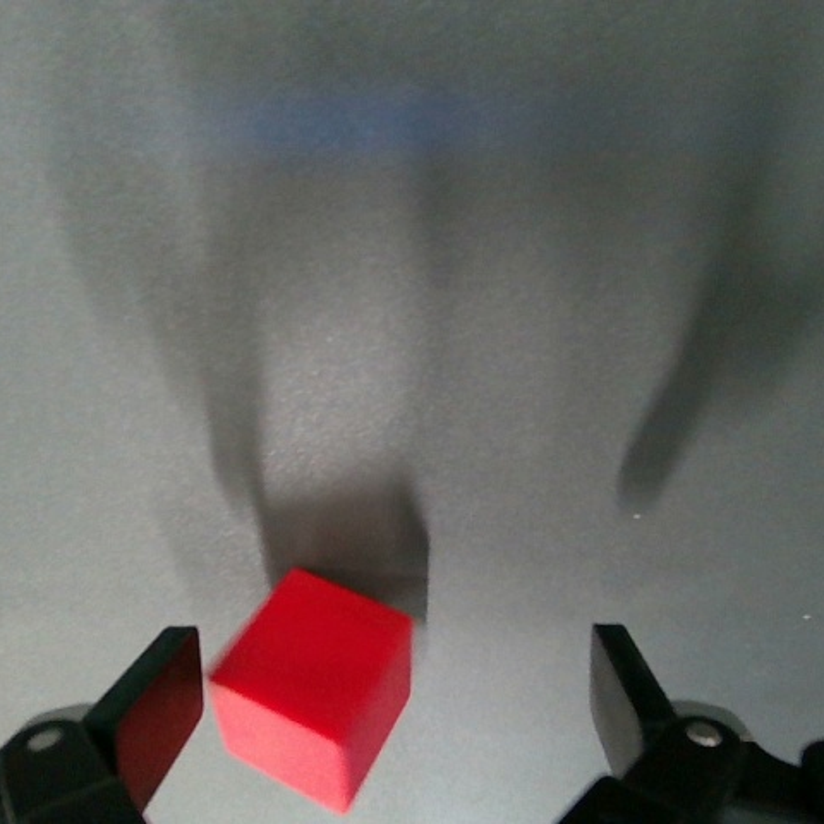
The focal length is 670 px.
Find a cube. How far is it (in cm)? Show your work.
Location: (311, 687)
Edge pixels: (262, 773), (358, 594)
Apparent size = √((358 - 262)² + (773 - 594)²) = 203 px
Physical size ≈ 4.4 cm
Depth = focal length × physical size / apparent size = 670 × 4.4 / 203 = 14.5 cm
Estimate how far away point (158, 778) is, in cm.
12.9
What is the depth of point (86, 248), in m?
0.120
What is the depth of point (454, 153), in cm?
10.9
